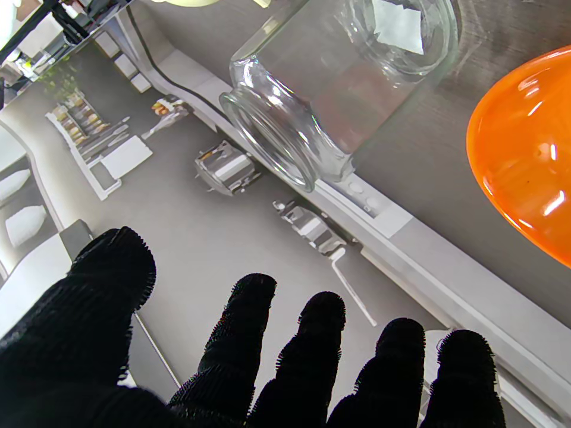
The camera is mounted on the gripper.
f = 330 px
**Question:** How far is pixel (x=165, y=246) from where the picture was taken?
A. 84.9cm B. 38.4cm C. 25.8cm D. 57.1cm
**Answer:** D.

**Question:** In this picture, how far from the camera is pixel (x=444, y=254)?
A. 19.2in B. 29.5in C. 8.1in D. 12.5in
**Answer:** A.

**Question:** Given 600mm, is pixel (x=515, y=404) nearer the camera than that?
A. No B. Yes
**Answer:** B.

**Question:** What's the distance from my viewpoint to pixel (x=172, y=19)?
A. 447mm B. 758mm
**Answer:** B.

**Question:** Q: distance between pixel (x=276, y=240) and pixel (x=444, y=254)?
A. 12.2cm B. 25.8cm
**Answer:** B.

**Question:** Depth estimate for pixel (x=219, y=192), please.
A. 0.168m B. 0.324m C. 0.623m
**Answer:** C.

